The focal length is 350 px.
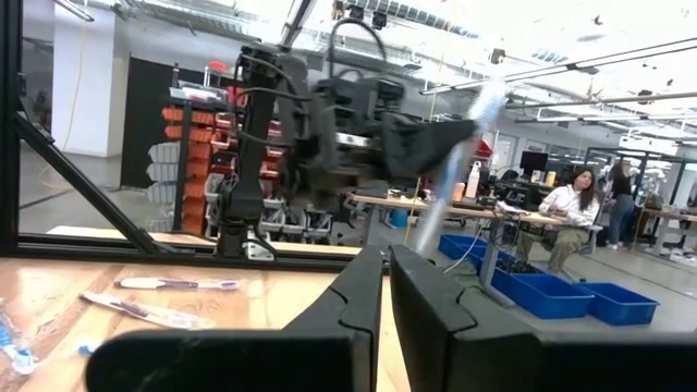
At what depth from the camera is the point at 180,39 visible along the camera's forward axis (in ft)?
15.101

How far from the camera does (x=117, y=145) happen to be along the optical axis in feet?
15.279

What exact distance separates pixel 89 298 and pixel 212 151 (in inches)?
86.60

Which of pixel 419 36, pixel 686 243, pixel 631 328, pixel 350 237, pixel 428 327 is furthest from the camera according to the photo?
pixel 686 243

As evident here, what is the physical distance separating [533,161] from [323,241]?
3.827 m

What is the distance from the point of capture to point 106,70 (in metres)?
4.521

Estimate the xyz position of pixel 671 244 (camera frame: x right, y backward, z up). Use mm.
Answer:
(4589, -4953, -669)

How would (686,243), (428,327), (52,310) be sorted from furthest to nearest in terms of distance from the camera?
(686,243) → (52,310) → (428,327)

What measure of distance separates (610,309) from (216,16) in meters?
5.249

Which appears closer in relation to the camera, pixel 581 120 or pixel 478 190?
pixel 478 190

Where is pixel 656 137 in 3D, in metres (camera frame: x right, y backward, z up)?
(4.432, -5.020, 0.866)

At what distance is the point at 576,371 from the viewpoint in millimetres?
35

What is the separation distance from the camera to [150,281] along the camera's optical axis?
56.2 centimetres

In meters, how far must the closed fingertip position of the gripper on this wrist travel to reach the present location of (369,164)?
0.221

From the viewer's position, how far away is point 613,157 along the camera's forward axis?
5.099 meters

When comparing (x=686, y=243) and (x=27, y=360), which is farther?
(x=686, y=243)

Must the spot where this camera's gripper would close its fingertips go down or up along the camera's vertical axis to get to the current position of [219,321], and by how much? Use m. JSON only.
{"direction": "down", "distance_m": 0.156}

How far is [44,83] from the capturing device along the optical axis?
4.450 meters

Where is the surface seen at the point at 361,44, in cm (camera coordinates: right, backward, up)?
(15.4, -482.5, 211.7)

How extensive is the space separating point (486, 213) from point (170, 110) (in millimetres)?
2461

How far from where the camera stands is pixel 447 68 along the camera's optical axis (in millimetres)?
4914

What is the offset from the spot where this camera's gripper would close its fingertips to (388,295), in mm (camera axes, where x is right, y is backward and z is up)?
(63, -561, -169)

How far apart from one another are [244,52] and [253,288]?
15.48 inches

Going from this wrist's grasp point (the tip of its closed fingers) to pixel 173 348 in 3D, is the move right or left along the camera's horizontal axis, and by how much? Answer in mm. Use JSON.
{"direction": "left", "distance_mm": 28}

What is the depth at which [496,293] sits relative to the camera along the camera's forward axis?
297.5 cm

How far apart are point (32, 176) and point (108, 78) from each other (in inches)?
63.62

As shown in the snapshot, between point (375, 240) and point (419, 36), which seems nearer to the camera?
point (375, 240)
